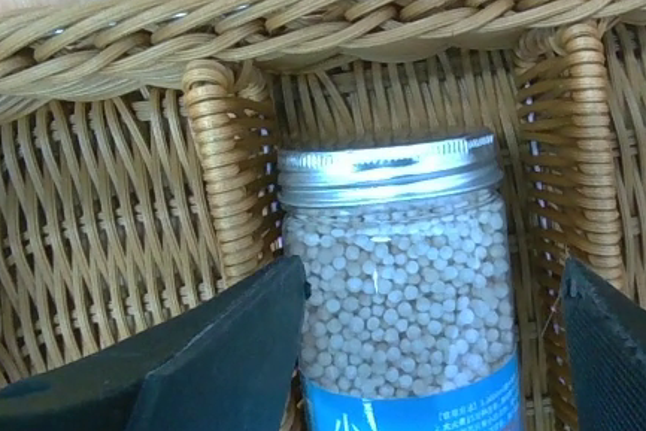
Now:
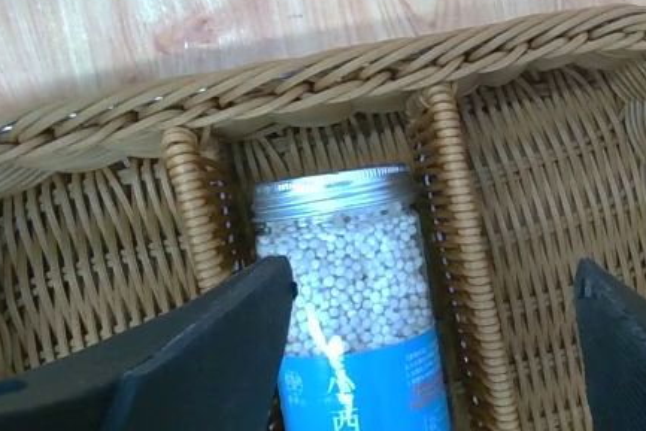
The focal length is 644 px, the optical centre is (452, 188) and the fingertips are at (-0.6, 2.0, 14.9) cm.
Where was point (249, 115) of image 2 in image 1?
[308, 48]
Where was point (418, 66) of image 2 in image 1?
out of view
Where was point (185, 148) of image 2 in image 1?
[214, 91]
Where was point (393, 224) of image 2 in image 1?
[469, 217]
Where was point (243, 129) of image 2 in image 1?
[298, 61]
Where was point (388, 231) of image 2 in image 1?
[461, 227]
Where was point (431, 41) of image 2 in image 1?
out of view
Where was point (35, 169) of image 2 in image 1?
[20, 97]
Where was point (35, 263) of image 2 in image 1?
[28, 212]
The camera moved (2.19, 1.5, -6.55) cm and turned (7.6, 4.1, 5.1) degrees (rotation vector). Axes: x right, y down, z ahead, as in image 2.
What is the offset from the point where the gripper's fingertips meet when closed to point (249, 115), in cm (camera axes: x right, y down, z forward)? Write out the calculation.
Match in image 1: (308, 48)
Lens distortion: small
With the camera's turn undone = (308, 48) rotated by (-7.6, -4.1, -5.1) degrees = (254, 149)
Parallax in y = 149 − 115 = 34 px
Pixels from centre = 149 − 188 = -39 px
Depth = (focal length × move down − pixels from centre × move ahead) / parallax = (644 × 1.5 − (-39) × (-6.55)) / 34 = (966 − 255.45) / 34 = 710.55 / 34 = 20.9 cm
Right of the camera = (x − centre x) × depth / focal length = (249 − 452) × 20.9 / 644 = -6.6 cm
Down from the camera = (y − centre y) × depth / focal length = (115 − 188) × 20.9 / 644 = -2.4 cm
Offset = (right, down, depth) − fingertips = (-6.6, -2.4, 20.9) − (-0.6, 2.0, 14.9) = (-6.0, -4.4, 6.0) cm
Between the fingers? no
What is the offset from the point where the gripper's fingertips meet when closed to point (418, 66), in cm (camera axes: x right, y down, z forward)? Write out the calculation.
Match in image 1: out of view, so can't triangulate
Depth by eye ≈ 22.1 cm
Right of the camera = (x − centre x) × depth / focal length = (418 − 452) × 22.1 / 644 = -1.2 cm
Down from the camera = (y − centre y) × depth / focal length = (66 − 188) × 22.1 / 644 = -4.2 cm
Offset = (right, down, depth) − fingertips = (-1.2, -4.2, 22.1) − (-0.6, 2.0, 14.9) = (-0.6, -6.2, 7.2) cm
Between the fingers? no
